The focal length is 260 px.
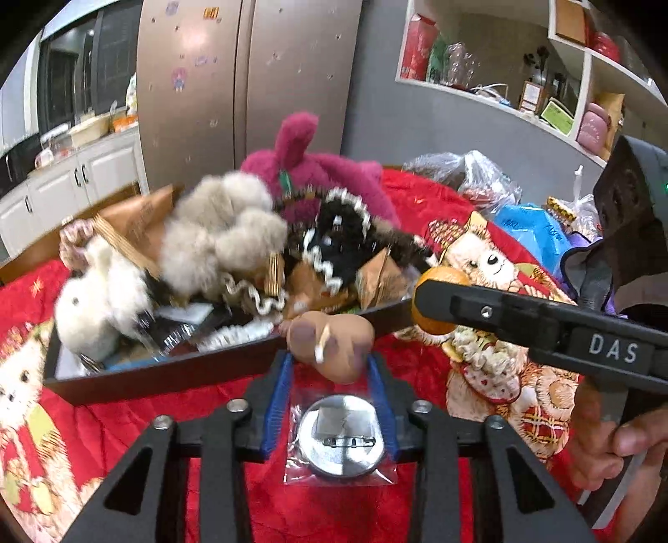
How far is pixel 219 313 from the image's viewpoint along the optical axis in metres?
0.15

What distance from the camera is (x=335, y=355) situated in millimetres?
99

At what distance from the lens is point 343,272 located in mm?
162

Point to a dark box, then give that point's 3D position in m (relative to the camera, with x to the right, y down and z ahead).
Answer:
(167, 376), at (-0.094, 0.051, 0.122)

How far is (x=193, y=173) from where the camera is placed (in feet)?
2.88

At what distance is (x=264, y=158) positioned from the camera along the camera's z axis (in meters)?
0.19

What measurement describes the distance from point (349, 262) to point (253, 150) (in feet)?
3.29

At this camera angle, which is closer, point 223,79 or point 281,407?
point 281,407

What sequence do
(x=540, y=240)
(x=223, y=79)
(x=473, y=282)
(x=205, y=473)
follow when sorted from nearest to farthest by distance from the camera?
(x=205, y=473)
(x=473, y=282)
(x=540, y=240)
(x=223, y=79)

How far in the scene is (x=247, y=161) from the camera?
0.639 ft

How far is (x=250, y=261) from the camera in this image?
0.13 metres

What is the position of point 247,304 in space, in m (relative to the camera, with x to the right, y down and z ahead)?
(-0.049, 0.010, 0.150)

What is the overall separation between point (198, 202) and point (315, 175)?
105 mm

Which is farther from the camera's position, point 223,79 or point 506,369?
point 223,79

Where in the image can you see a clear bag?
(340, 435)

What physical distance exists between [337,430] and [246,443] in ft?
0.28

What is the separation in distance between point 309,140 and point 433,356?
198 mm

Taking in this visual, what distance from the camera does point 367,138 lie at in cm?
100.4

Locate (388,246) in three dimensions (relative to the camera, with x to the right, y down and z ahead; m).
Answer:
(0.043, -0.030, 0.180)
